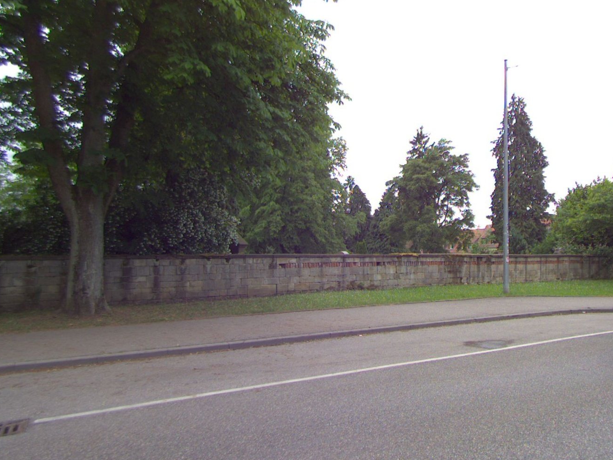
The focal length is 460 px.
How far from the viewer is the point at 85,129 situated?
11.6m

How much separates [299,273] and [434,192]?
46.1 meters

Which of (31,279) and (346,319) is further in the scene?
(31,279)

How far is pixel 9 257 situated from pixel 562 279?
69.9 feet

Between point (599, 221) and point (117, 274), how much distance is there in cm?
2274

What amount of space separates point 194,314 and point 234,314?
896 millimetres

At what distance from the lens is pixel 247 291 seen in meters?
14.7

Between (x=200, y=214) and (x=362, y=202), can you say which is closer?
(x=200, y=214)

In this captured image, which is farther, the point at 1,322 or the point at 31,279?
the point at 31,279

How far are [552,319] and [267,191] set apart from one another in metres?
28.3

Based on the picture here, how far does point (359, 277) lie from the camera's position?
1682 cm

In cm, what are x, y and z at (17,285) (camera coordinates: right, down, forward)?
(-715, 133, 1234)

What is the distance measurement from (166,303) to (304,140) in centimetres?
597

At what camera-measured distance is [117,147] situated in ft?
41.3

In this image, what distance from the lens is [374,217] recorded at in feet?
227

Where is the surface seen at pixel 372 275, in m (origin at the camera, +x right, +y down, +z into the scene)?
(2.51, 1.63, 17.10)

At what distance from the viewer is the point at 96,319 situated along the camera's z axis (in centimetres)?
1024

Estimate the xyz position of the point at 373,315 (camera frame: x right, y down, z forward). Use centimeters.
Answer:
(157, 191, 1051)

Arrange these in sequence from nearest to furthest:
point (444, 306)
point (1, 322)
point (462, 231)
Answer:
point (1, 322), point (444, 306), point (462, 231)

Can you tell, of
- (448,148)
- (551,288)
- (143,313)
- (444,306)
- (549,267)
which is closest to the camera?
(143,313)

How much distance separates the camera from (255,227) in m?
34.8

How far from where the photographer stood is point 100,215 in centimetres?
1310

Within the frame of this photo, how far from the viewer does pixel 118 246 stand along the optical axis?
1354 centimetres
